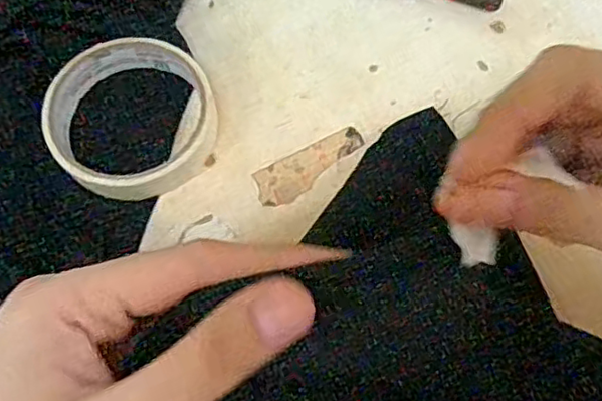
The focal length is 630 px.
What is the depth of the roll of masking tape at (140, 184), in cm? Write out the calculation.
Edges: (40, 122), (218, 121)
True size ≈ 9.8 cm
Size in the image = √((218 − 40)² + (122 − 121)²) = 178 px
Distance = focal length × true size / size in the image = 630 × 9.8 / 178 = 34.7 cm
